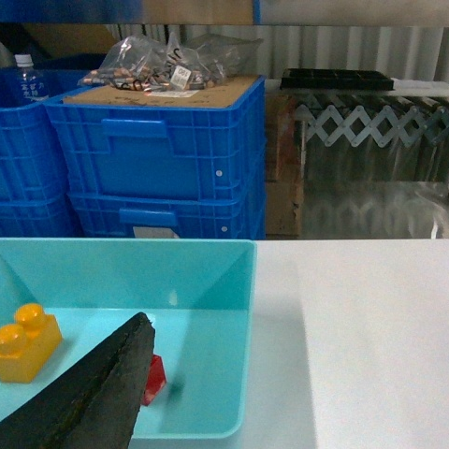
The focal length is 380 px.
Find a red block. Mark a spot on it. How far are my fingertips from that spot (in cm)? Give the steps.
Where the fingertips would meet: pixel (306, 319), depth ≈ 10.1 cm
Red block: pixel (156, 379), depth ≈ 36.3 cm
Ahead = object depth - fingertip depth = 36.3 - 10.1 = 26.2 cm
Right of the fingertips ≈ -12.1 cm
Down from the fingertips ≈ 11.8 cm
Total distance = sqrt(ahead^2 + right^2 + down^2) = sqrt(26.2^2 + (-12.1)^2 + 11.8^2) = 31.2 cm
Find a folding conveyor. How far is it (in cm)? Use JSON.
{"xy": [389, 123], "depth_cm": 151.4}
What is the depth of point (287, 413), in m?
0.362
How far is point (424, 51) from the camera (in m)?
1.976
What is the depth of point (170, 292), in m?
0.465
